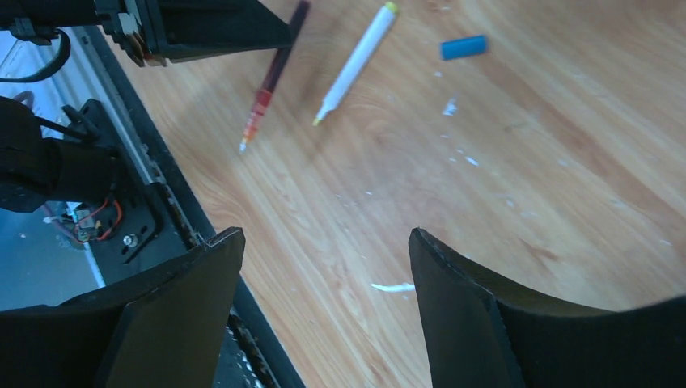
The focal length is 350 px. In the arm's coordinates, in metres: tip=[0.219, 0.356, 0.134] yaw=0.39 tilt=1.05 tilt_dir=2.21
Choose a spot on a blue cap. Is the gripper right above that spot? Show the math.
Blue cap: pixel (470, 46)
Spot straight below the gripper: (397, 238)
Gap right in the image ≈ 0.057 m
Gap up in the image ≈ 0.133 m
Image right, in the arm's axes = (cos(yaw), sin(yaw)) = (cos(0.39), sin(0.39)) = (0.925, 0.380)
Image up, in the arm's axes = (-sin(yaw), cos(yaw)) = (-0.380, 0.925)
Move = gap right · image right + gap up · image up = 0.057 · (0.925, 0.380) + 0.133 · (-0.380, 0.925) = (0.002, 0.145) m
New position = tip + move = (0.219, 0.356) + (0.002, 0.145) = (0.221, 0.501) m
Length of the move = √(0.002² + 0.145²) = 0.145 m
Lined up (within 0.02 m)? 0.145 ≥ 0.02, so no
